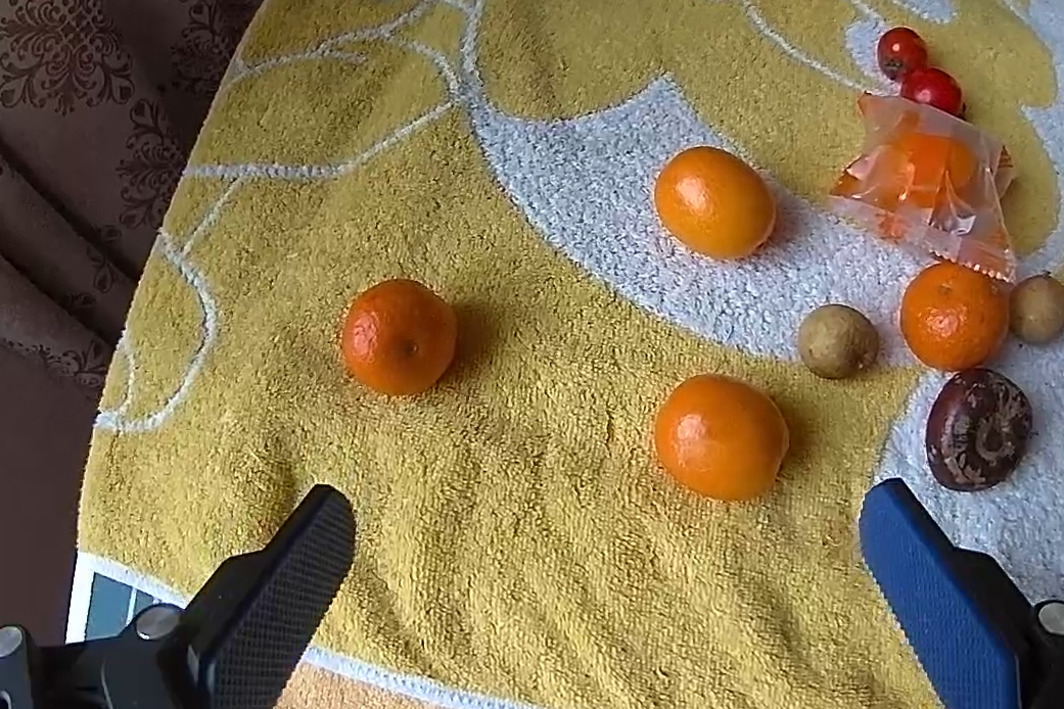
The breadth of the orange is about 41 millimetres.
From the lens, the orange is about 176 millimetres away.
